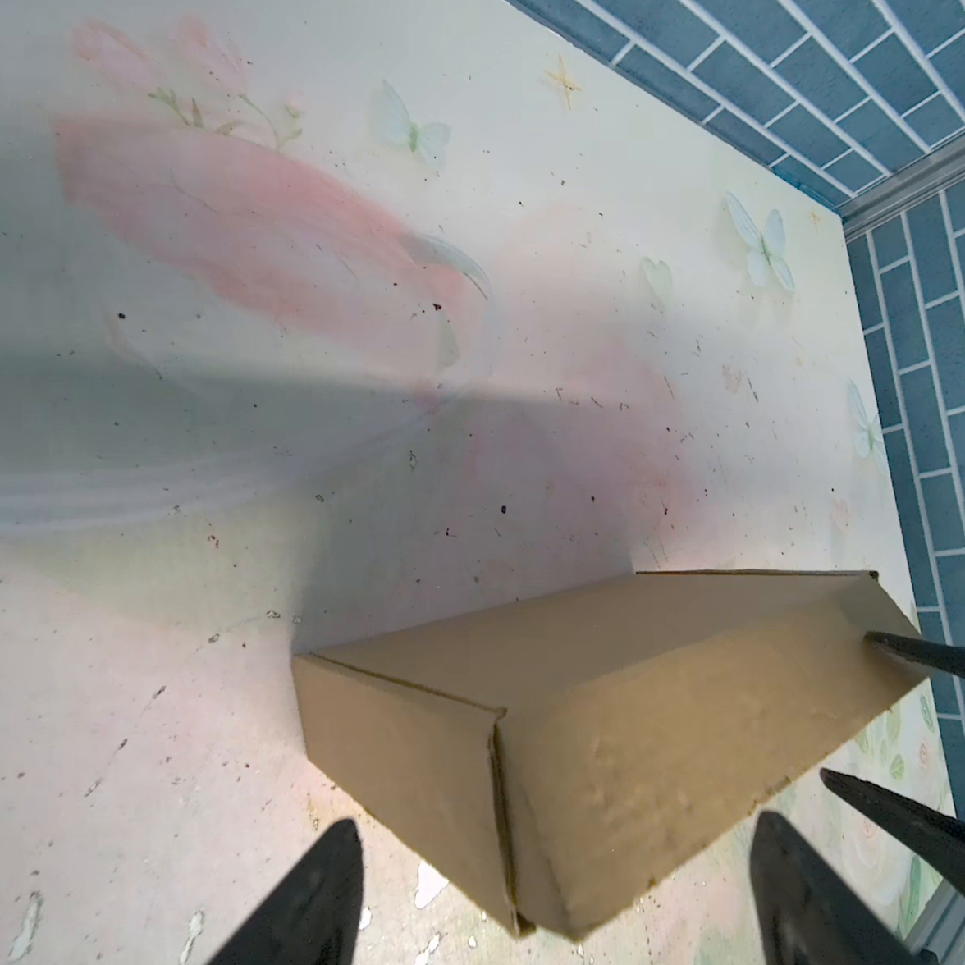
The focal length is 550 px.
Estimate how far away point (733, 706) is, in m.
0.151
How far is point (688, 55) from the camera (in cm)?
46.3
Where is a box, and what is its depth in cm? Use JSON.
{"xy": [560, 735], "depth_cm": 12.0}
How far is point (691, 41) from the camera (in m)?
0.449
